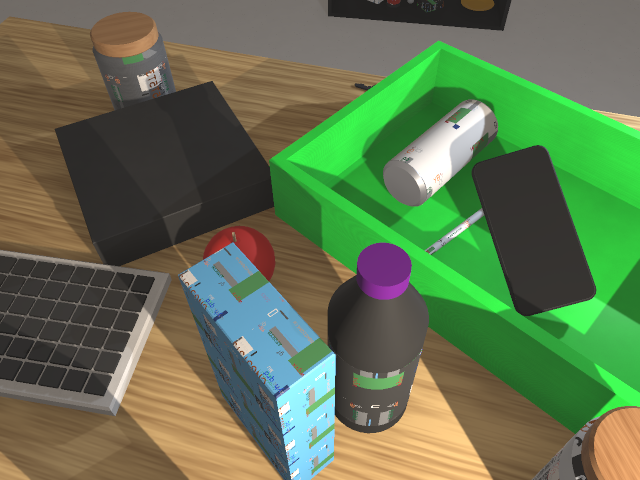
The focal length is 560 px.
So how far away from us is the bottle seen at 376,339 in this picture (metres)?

0.323

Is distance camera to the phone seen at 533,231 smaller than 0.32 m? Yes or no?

No.

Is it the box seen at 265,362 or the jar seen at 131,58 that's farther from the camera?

jar

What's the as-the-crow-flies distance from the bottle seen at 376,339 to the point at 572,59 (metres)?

2.229

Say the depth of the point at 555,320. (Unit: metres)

0.478

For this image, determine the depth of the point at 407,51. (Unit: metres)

2.236

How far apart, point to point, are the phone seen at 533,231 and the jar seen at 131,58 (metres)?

0.439

